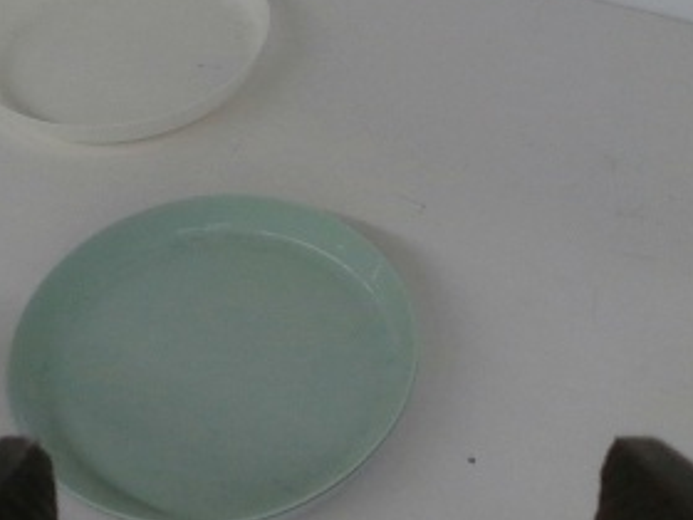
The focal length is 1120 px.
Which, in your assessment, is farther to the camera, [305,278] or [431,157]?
[431,157]

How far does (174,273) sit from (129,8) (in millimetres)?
226

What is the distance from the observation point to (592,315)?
0.53 meters

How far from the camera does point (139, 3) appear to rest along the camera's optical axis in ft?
2.28

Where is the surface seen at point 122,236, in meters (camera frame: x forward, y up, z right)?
(0.553, 0.012, -0.112)

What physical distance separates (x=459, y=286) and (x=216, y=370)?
0.12m

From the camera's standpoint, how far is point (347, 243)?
0.55 m

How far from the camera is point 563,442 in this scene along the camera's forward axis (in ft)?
1.58

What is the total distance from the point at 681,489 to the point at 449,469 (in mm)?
375

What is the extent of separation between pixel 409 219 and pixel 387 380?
0.10m

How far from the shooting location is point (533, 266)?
21.47 inches

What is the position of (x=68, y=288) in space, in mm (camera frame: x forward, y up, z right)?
(533, -14, -135)

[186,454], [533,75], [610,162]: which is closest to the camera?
[186,454]

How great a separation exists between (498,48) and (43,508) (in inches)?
22.74

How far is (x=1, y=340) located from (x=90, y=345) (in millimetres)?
45

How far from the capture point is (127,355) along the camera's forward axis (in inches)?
20.31

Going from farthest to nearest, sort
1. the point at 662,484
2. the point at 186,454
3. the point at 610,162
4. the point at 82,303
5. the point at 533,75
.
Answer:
the point at 533,75 > the point at 610,162 > the point at 82,303 > the point at 186,454 > the point at 662,484

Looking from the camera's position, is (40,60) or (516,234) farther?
(40,60)

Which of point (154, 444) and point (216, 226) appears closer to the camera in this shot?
point (154, 444)

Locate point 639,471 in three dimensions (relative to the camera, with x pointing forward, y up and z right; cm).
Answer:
(10.9, -2.0, 2.7)

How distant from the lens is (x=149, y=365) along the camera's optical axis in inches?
20.14

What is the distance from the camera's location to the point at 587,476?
0.47 meters

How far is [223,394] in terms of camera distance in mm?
498
